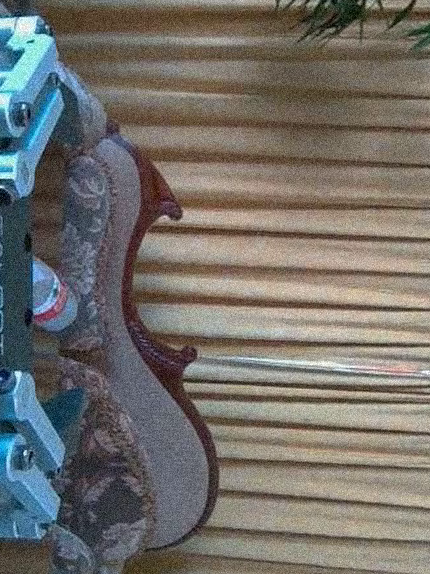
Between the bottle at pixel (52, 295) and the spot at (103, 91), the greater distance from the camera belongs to the spot at (103, 91).
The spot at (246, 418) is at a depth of 2.70 metres.
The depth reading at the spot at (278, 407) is 2.67 metres.
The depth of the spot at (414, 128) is 2.45 metres.
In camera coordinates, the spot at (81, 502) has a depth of 1.81 metres.
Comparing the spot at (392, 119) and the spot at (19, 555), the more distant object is the spot at (392, 119).
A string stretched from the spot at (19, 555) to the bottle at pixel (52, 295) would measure 0.38 metres.
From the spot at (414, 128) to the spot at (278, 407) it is 1.53 metres.
